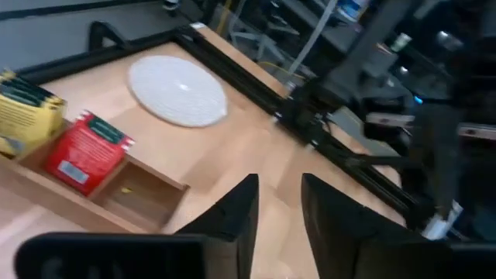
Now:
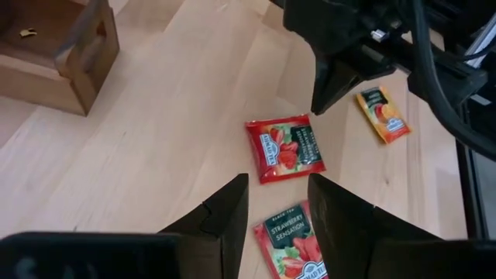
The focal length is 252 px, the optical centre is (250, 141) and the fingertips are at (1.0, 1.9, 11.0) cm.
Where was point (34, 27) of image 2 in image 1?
[131, 187]
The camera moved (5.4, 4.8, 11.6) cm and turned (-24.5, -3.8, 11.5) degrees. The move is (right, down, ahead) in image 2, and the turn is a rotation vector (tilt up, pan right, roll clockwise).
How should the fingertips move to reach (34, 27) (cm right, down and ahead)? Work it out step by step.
Same point in image 1: (131, 187)
Lens distortion: small
Without the rotation = (131, 187) rotated by (24.5, 3.8, -11.5) degrees = (152, 99)
Parallax in x = 152 − 34 = 118 px
Pixels from centre = 152 − 250 = -98 px
Depth = (focal length × move right − pixels from centre × move ahead) ÷ parallax = (252 × 5.4 − (-98) × 11.6) ÷ 118 = (1360.8 − (-1136.8)) ÷ 118 = 2497.6 ÷ 118 = 21.2 cm
Right of the camera ≈ -18.4 cm
Down from the camera ≈ -9.7 cm
Offset = (right, down, depth) − fingertips = (-18.4, -9.7, 21.2) − (1.0, 1.9, 11.0) = (-19.4, -11.6, 10.2) cm
Between the fingers? no
